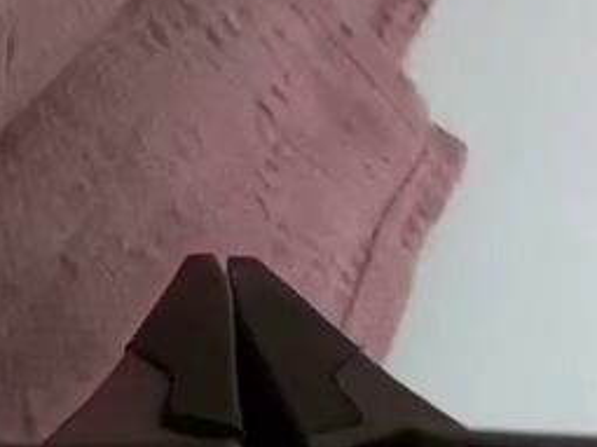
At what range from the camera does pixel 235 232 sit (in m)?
0.197

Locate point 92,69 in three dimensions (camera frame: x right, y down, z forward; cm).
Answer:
(-4.9, -3.7, 17.4)

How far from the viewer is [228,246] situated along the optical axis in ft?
0.642

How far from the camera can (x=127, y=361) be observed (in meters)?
0.072

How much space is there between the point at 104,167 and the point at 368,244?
0.294 ft

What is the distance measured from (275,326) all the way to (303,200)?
13.3 cm

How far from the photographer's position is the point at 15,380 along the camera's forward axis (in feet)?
0.502

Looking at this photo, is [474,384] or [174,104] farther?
[474,384]

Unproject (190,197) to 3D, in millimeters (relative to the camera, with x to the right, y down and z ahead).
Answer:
(-27, -6, 189)

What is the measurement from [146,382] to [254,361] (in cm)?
1.6

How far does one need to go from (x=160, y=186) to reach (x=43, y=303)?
0.042 meters

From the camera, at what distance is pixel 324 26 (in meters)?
0.228

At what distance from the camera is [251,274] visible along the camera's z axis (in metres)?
0.100

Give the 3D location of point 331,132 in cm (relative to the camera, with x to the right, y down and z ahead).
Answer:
(0.9, -2.7, 22.6)

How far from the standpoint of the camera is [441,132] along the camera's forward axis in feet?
0.883

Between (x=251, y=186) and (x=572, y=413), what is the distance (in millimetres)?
159

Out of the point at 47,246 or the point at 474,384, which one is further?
the point at 474,384

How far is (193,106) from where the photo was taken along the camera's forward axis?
192mm

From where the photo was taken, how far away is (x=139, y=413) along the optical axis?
0.205ft

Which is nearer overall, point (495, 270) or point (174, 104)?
point (174, 104)
